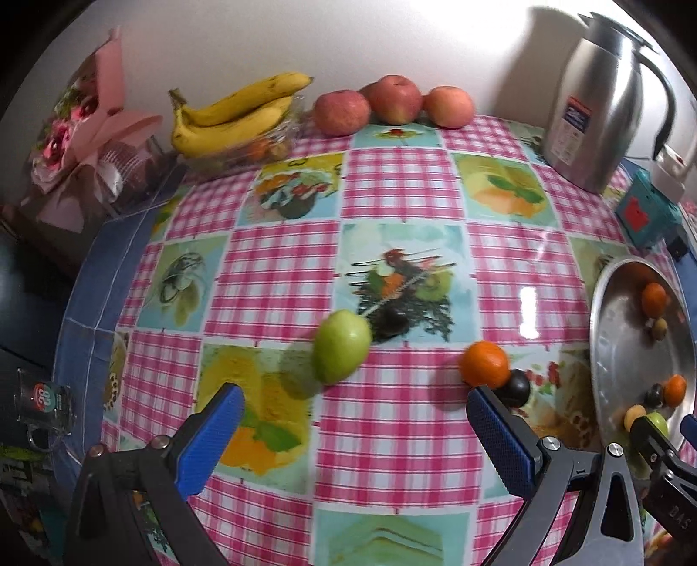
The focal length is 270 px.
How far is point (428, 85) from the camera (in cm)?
29.3
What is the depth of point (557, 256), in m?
0.210
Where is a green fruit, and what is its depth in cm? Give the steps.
Pixel: (344, 337)
Edges: (324, 383), (355, 313)
Span in pixels = sqrt((355 - 324)^2 + (383 - 313)^2) = 77 px
True span ≈ 5.2 cm
Depth = focal length * true span / span in pixels = 270 * 5.2 / 77 = 18.2 cm
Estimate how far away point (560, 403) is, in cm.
16.1
